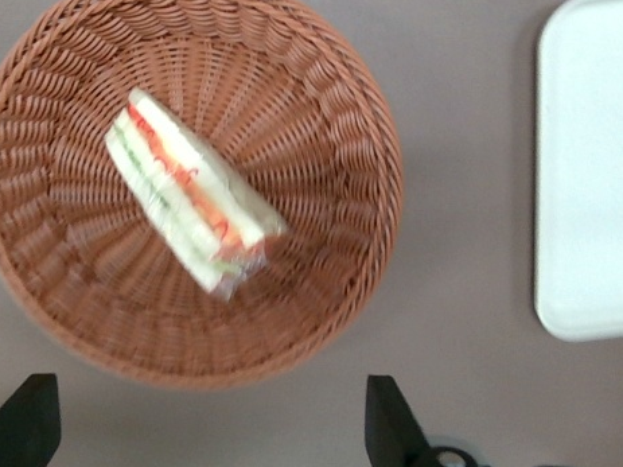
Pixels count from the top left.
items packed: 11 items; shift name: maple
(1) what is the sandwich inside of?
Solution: it's in the round wicker basket.
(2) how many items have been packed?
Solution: 11 items
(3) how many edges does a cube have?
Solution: twelve edges
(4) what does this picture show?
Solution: a wrapped sandwich in a round woven basket on a grey surface, with part of a white tray off to the right and dark gripper fingers at the bottom.
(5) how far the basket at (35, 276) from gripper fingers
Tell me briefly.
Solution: Estimated at 26.4 centimetres.
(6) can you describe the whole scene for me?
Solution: it's a view from above of a plain grey surface with a round brown wicker basket holding a sandwich in clear wrap. a white tray with rounded corners is partly in view on the right. two black gripper fingers poke in along the bottom edge.
